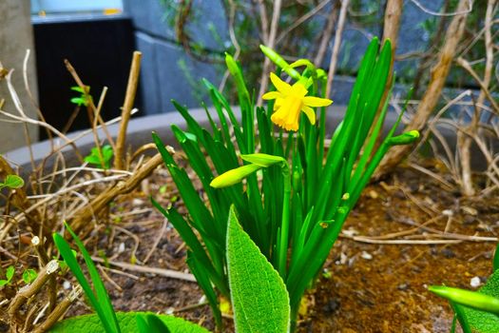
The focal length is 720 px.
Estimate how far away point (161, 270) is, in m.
0.78
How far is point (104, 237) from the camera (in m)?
0.86
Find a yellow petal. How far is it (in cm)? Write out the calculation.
Position in the image: (316, 101)
Edges: (303, 100), (332, 102)
Apparent size = sqrt((332 - 303)^2 + (102 - 100)^2) = 29 px
True size ≈ 2.3 cm
Distance from the camera = focal length * true size / apparent size = 720 * 2.3 / 29 = 57.1 cm
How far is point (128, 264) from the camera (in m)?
0.80
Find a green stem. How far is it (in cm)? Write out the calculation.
Position in the image: (284, 222)
Edges: (282, 278), (286, 163)
Apparent size = sqrt((286 - 282)^2 + (278 - 163)^2) = 115 px
True size ≈ 9.8 cm
Distance from the camera = focal length * true size / apparent size = 720 * 9.8 / 115 = 61.4 cm
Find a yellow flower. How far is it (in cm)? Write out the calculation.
Position in the image: (292, 103)
Edges: (265, 93), (315, 112)
Apparent size = sqrt((315 - 265)^2 + (112 - 93)^2) = 53 px
True size ≈ 4.2 cm
Distance from the camera = focal length * true size / apparent size = 720 * 4.2 / 53 = 57.1 cm
